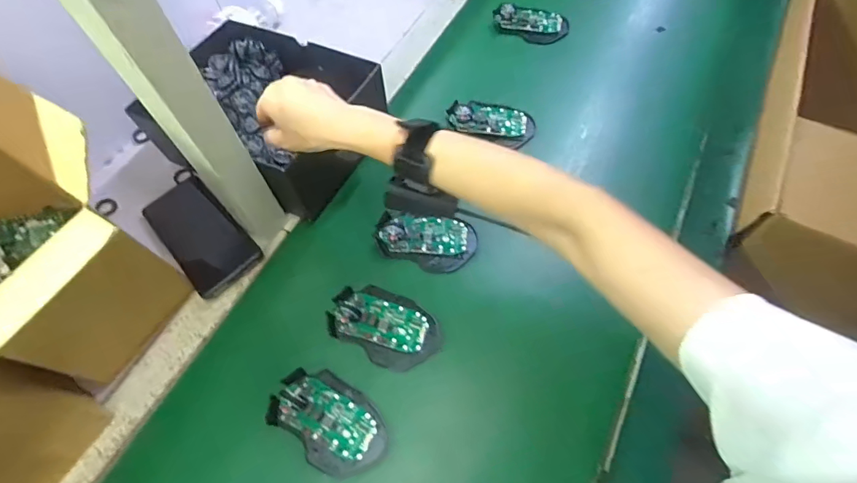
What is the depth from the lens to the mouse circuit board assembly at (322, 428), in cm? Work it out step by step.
Edges: (283, 378), (375, 464)
Real size parallel to the image plane ≈ 11.9 cm
Size in the image = sqrt((375 - 283)^2 + (464 - 378)^2) = 126 px
Focal length ≈ 440 px
Distance from the camera = focal length * real size / size in the image = 440 * 11.9 / 126 = 41.6 cm
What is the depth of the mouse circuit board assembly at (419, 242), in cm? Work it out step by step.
Edges: (373, 235), (477, 246)
Real size parallel to the image plane ≈ 11.8 cm
Size in the image = sqrt((477 - 373)^2 + (246 - 235)^2) = 105 px
Distance from the camera = focal length * real size / size in the image = 440 * 11.8 / 105 = 49.4 cm
